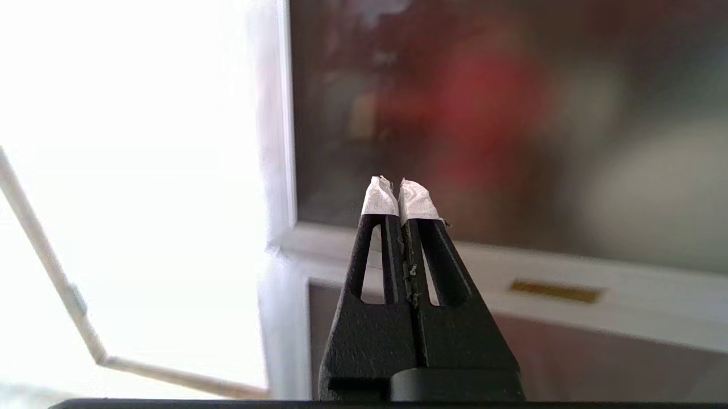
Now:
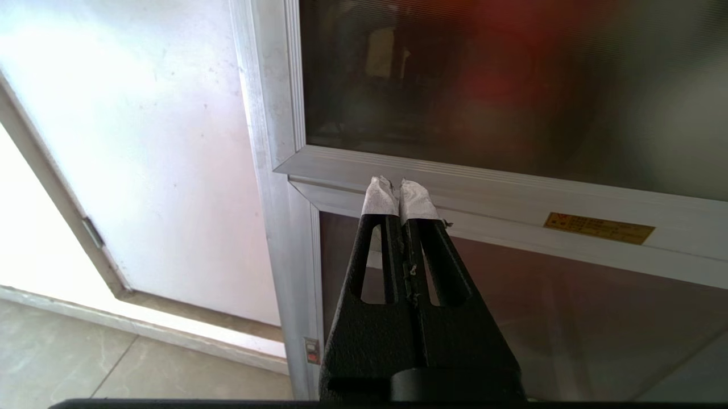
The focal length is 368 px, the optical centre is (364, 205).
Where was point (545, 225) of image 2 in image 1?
[509, 290]
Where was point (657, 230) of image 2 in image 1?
[606, 291]
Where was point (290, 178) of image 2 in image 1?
[282, 249]
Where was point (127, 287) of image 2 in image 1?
[107, 355]
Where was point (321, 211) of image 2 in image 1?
[309, 278]
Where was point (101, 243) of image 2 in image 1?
[83, 311]
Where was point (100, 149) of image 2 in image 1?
[96, 217]
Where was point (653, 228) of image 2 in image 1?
[602, 289]
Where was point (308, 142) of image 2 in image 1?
[299, 216]
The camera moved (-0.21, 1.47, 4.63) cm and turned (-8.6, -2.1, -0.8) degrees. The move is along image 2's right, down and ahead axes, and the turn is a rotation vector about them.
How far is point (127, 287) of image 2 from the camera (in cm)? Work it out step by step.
In image 1: (107, 355)
Lens distortion: small
With the camera's turn undone = (107, 355) rotated by (8.6, 2.1, 0.8) degrees = (136, 288)
Disparity in x = 136 - 127 = 9 px, too small to triangulate
Depth ≈ 108.1 cm
